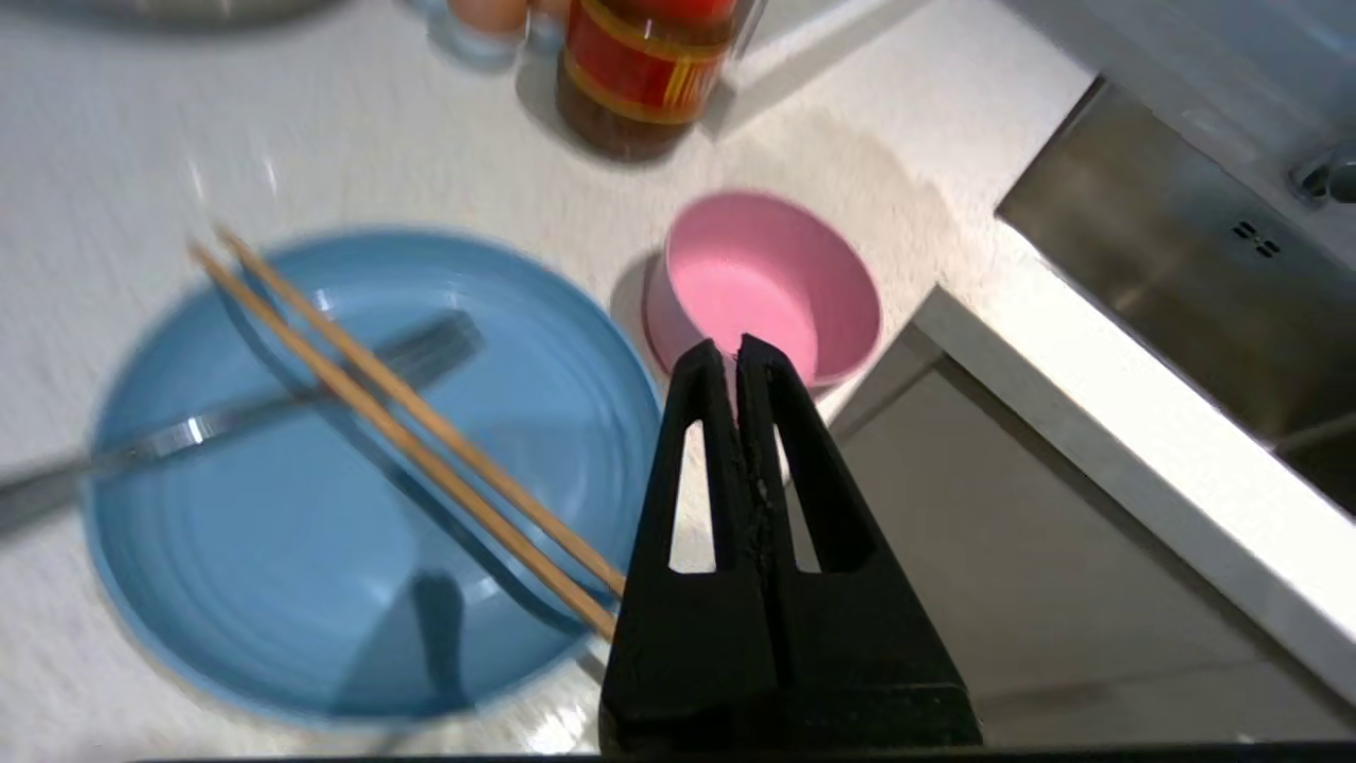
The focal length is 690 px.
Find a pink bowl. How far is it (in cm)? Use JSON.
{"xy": [760, 273], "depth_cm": 38.2}
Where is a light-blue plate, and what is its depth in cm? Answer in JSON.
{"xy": [313, 584], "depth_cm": 24.8}
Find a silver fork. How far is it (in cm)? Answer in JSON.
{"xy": [440, 345], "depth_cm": 31.4}
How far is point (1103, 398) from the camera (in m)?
0.458
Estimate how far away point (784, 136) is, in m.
0.488
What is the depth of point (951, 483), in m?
0.587
